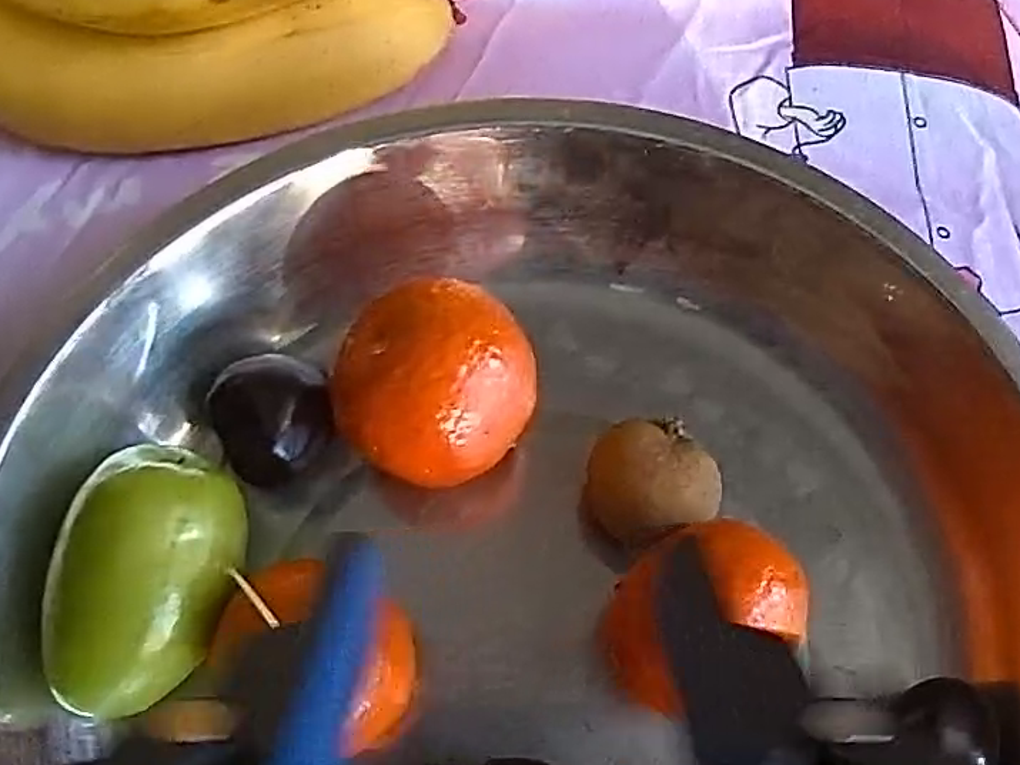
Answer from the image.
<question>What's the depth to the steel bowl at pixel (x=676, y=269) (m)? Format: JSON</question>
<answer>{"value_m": 0.195}</answer>
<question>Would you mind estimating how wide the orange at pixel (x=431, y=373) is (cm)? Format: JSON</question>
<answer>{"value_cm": 3.8}</answer>
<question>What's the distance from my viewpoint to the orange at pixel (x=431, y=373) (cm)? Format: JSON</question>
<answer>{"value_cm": 15.6}</answer>
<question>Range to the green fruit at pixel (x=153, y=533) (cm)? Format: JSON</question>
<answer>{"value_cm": 14.2}</answer>
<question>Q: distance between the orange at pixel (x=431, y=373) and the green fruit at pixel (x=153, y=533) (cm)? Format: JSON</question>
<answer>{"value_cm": 5.7}</answer>
